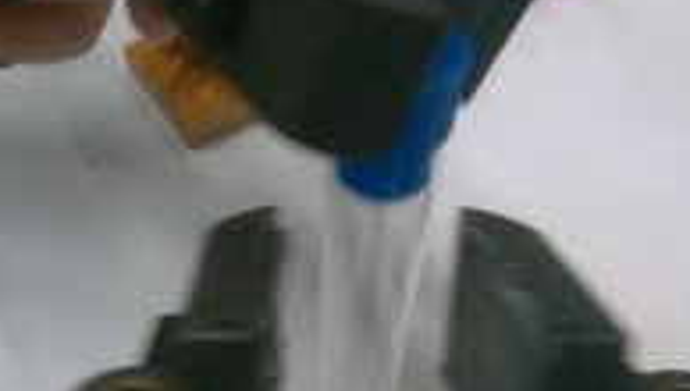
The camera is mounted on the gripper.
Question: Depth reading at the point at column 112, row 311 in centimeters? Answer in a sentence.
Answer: The depth is 27.3 cm.

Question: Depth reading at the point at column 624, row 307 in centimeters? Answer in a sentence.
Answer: The depth is 27.5 cm.

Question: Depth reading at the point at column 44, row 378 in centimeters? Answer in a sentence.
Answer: The depth is 25.3 cm.

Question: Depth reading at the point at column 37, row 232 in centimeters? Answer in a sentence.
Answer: The depth is 29.9 cm.

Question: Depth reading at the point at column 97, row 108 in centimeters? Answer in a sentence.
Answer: The depth is 35.1 cm.

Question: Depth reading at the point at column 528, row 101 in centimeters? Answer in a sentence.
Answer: The depth is 35.2 cm.

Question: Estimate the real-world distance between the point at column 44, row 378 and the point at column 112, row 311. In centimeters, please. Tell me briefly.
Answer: ~3.3 cm

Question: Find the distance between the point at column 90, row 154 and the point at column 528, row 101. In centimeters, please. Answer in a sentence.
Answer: They're about 19.4 cm apart.

